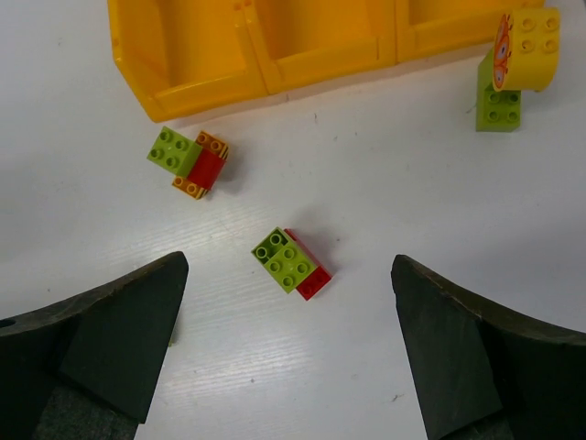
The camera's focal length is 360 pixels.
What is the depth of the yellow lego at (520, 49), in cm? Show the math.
Physical size ≈ 4.8 cm
Edges: (493, 49), (558, 49)
Size in the image = 558 − 493 = 65 px
Depth = focal length × physical size / size in the image = 360 × 4.8 / 65 = 26.6 cm
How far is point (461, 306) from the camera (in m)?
0.091
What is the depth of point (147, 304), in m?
0.116
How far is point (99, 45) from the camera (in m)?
0.395
